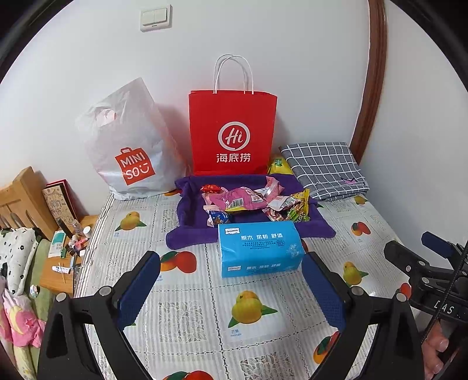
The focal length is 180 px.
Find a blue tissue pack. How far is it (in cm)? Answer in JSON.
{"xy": [265, 247], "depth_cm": 30.3}
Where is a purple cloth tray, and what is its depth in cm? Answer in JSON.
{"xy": [194, 231], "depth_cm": 35.6}
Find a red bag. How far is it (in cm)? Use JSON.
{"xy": [231, 124], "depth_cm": 42.5}
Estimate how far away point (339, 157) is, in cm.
60.0
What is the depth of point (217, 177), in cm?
51.5
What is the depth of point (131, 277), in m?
0.075
